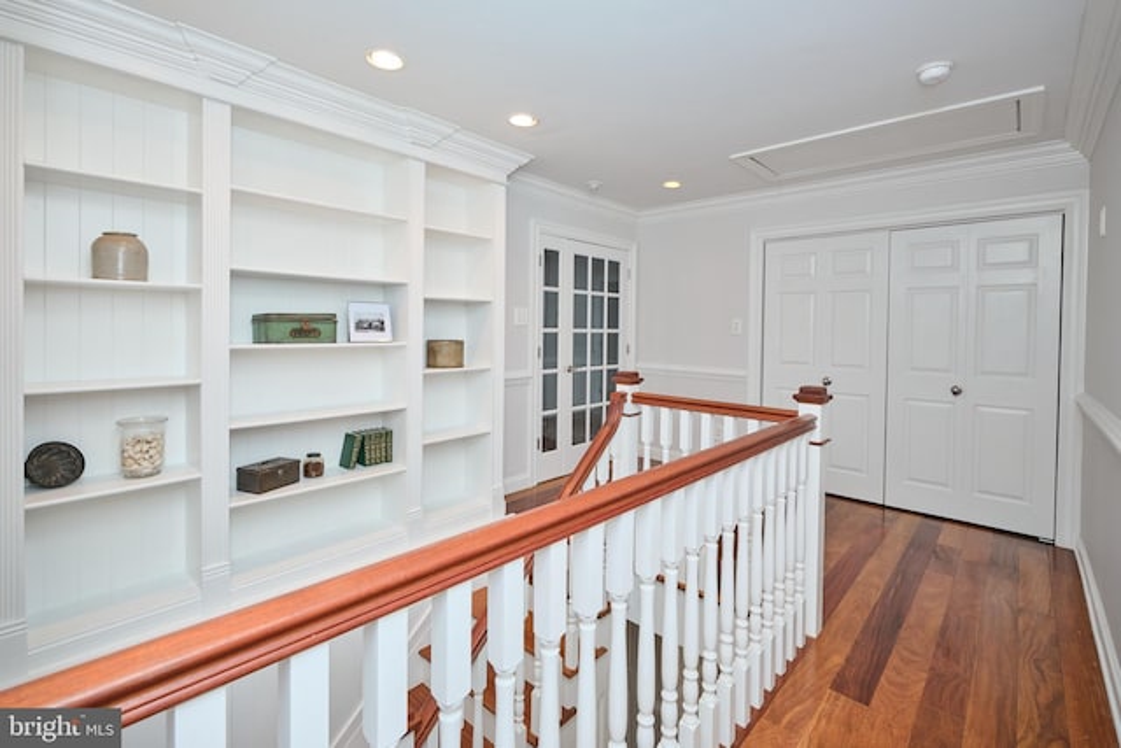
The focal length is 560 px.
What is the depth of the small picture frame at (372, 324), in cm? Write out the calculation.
Edge pixels: (347, 323), (391, 323)
True size ~ 24.8 cm
Size in pixels = 391 - 347 = 44 px
Depth = focal length * true size / size in pixels = 560 * 24.8 / 44 = 315.6 cm
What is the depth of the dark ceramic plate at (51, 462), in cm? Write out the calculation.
Edge pixels: (23, 465), (85, 465)
True size ~ 23.7 cm
Size in pixels = 85 - 23 = 62 px
Depth = focal length * true size / size in pixels = 560 * 23.7 / 62 = 214.1 cm
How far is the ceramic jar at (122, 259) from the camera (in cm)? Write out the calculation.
Edge pixels: (90, 256), (148, 256)
True size ~ 23.0 cm
Size in pixels = 148 - 90 = 58 px
Depth = focal length * true size / size in pixels = 560 * 23.0 / 58 = 222.1 cm
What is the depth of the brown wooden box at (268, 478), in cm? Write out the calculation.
Edge pixels: (236, 484), (300, 467)
True size ~ 31.9 cm
Size in pixels = sqrt((300 - 236)**2 + (484 - 467)**2) = 66 px
Depth = focal length * true size / size in pixels = 560 * 31.9 / 66 = 270.7 cm
